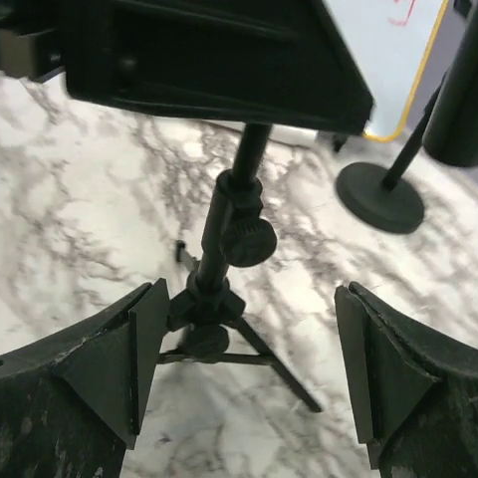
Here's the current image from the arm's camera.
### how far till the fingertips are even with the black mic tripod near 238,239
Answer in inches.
The black mic tripod near 238,239 is 0.5 in ahead.

